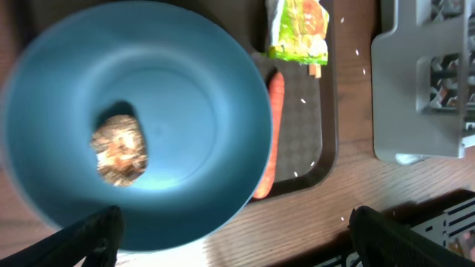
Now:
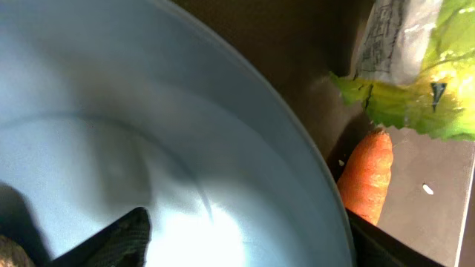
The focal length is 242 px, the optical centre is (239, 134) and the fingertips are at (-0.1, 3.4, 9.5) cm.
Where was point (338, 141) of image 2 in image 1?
[265, 77]
